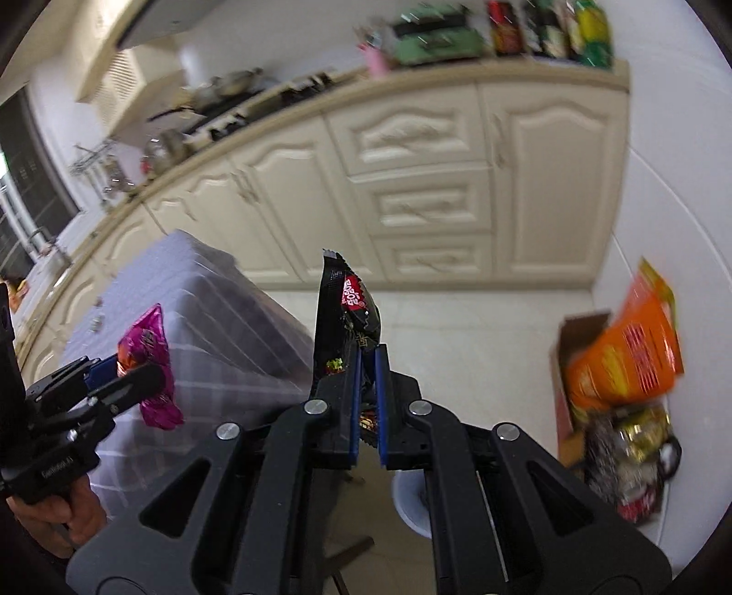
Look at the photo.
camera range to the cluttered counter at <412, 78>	20.8 inches
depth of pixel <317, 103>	24.8 inches
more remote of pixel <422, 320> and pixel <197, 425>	Pixel <422, 320>
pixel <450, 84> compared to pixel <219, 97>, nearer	Pixel <450, 84>
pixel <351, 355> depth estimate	4.5 inches
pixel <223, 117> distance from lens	33.0 inches
